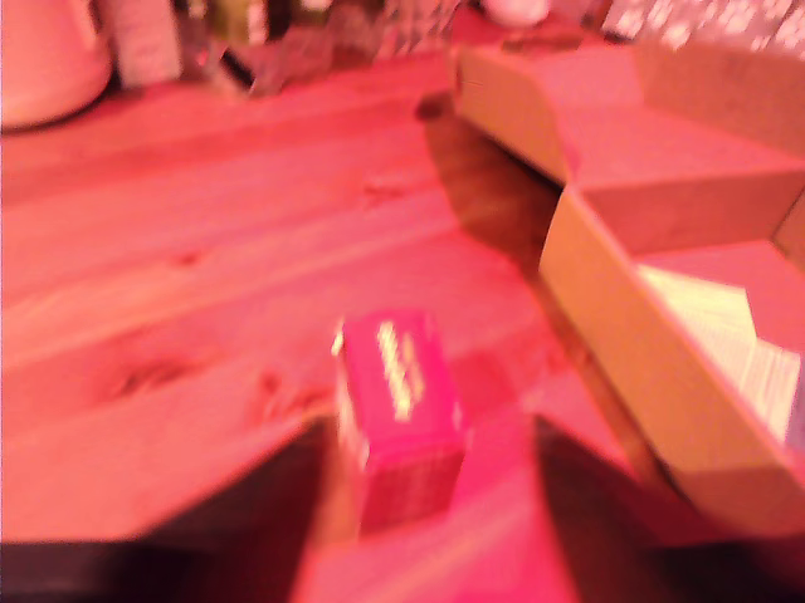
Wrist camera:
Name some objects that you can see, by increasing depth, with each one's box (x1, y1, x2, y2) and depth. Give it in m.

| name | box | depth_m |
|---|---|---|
| small red box | [333, 310, 469, 533] | 0.212 |
| white paper | [639, 266, 801, 442] | 0.367 |
| open cardboard box | [453, 44, 805, 536] | 0.393 |
| kettle | [1, 0, 112, 131] | 0.422 |
| white container | [101, 0, 182, 88] | 0.487 |

